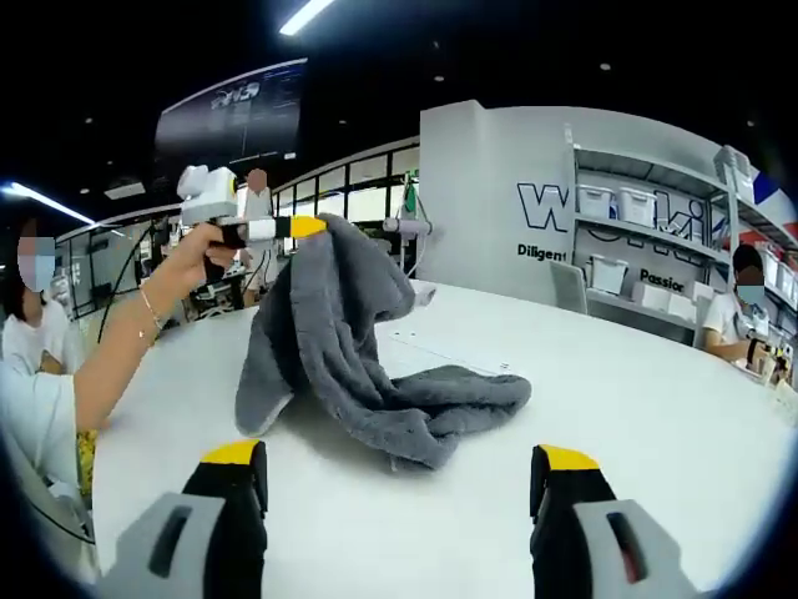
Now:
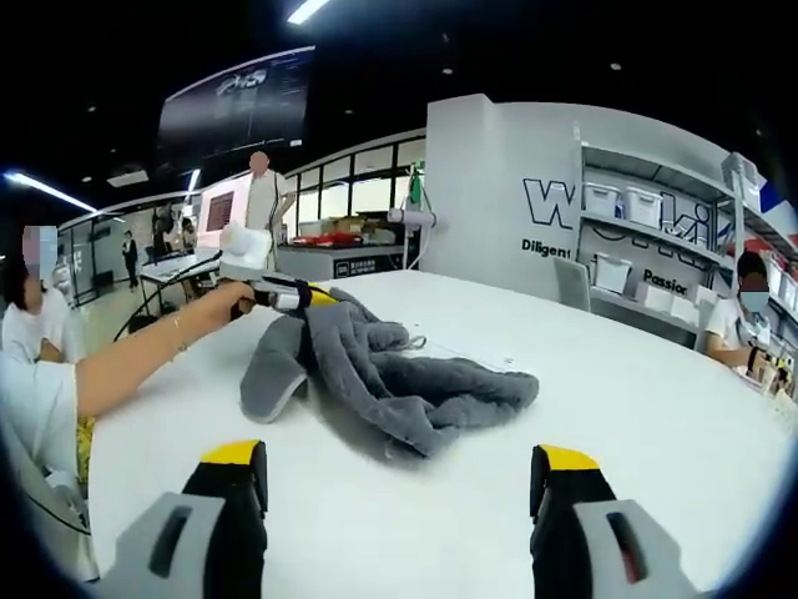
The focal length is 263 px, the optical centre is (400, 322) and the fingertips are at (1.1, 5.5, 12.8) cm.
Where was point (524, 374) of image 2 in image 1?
[516, 378]
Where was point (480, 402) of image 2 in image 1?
[474, 408]
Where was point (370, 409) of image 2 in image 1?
[365, 419]
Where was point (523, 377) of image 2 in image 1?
[515, 381]
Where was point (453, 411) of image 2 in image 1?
[451, 418]
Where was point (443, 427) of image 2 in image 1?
[443, 435]
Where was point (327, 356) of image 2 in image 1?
[318, 371]
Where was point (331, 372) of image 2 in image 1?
[322, 385]
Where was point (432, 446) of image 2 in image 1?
[428, 454]
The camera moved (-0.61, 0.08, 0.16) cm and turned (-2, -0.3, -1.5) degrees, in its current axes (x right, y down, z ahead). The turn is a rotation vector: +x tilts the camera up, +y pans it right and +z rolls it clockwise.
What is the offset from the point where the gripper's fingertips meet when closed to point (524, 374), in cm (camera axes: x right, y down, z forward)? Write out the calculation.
Same point in image 1: (516, 378)
Lens distortion: small
Without the rotation = (516, 378) rotated by (2, 0.3, 1.5) degrees = (515, 372)
Shift in x = 515 - 524 = -9 px, too small to triangulate
Depth ~ 29.5 cm
Right of the camera ~ 15.4 cm
Down from the camera ~ 6.4 cm
Offset = (right, down, depth) - fingertips = (15.4, 6.4, 29.5) - (1.1, 5.5, 12.8) = (14.3, 0.9, 16.7) cm
Is that point where the fingertips would close? no
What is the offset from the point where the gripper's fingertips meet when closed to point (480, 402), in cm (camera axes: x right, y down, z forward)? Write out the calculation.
Same point in image 1: (474, 408)
Lens distortion: small
Without the rotation = (474, 408) rotated by (2, 0.3, 1.5) degrees = (473, 400)
Shift in x = 473 - 480 = -7 px, too small to triangulate
Depth ~ 26.9 cm
Right of the camera ~ 8.8 cm
Down from the camera ~ 8.7 cm
Offset = (right, down, depth) - fingertips = (8.8, 8.7, 26.9) - (1.1, 5.5, 12.8) = (7.7, 3.2, 14.1) cm
Is that point where the fingertips would close? no
